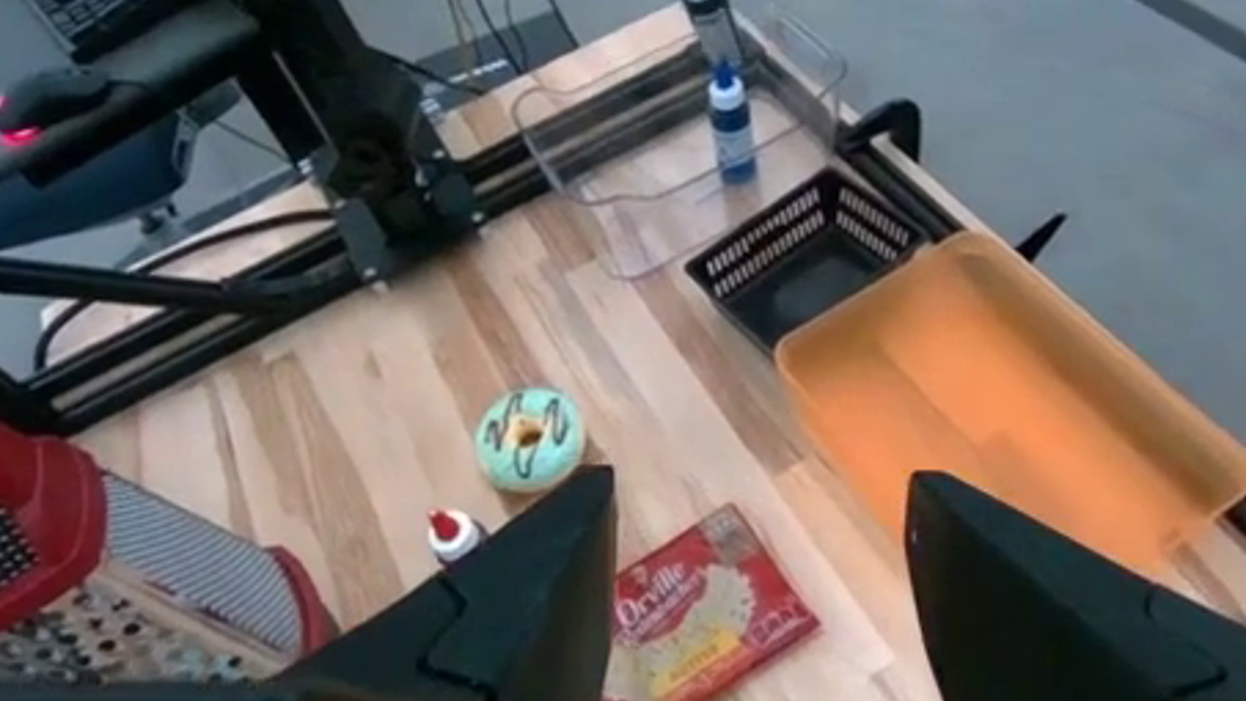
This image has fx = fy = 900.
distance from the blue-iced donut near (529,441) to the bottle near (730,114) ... 32 centimeters
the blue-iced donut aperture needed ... 8 centimeters
